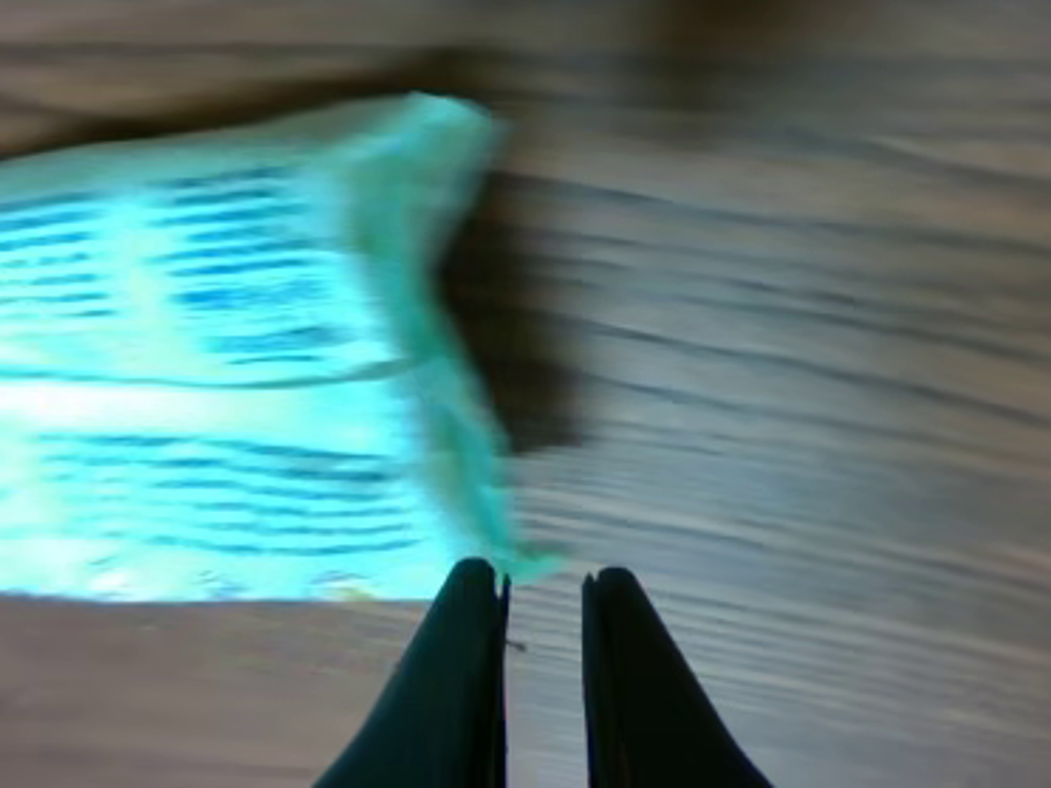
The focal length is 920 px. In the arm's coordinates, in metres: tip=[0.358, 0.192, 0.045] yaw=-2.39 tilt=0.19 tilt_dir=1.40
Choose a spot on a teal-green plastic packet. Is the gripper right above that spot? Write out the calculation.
Teal-green plastic packet: pixel (114, 340)
Where the gripper would land: (626, 337)
Gap right in the picture ≈ -0.062 m
Gap up in the picture ≈ 0.011 m
Picture right, in the arm's axes = (cos(yaw), sin(yaw)) = (cos(-2.39), sin(-2.39)) = (-0.731, -0.683)
Picture up, in the arm's axes = (-sin(yaw), cos(yaw)) = (0.683, -0.731)
Move = gap right × picture right + gap up × picture up = -0.062 × (-0.731, -0.683) + 0.011 × (0.683, -0.731) = (0.053, 0.034) m
Goal = tip + move = (0.358, 0.192) + (0.053, 0.034) = (0.411, 0.226) m
Distance to move = √(0.053² + 0.034²) = 0.063 m
Lined up (within 0.02 m)? 0.063 ≥ 0.02, so no
